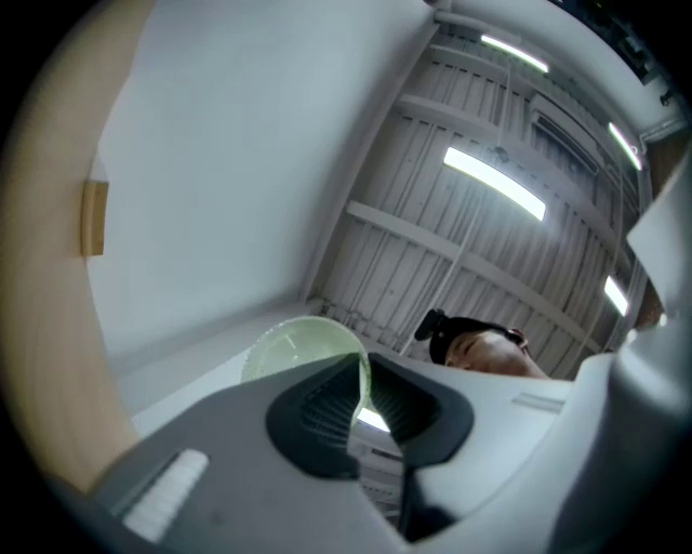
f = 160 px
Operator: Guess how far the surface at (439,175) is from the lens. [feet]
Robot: 5.2
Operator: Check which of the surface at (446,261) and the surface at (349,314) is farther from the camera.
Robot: surface at (349,314)
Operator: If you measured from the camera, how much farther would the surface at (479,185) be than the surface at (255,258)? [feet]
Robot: 1.5
